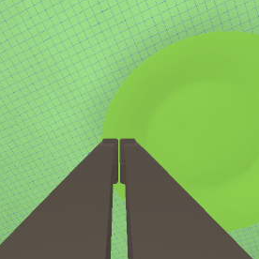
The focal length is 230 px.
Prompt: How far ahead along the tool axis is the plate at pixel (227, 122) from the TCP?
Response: 10.4 centimeters.

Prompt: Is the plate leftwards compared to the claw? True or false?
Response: False.

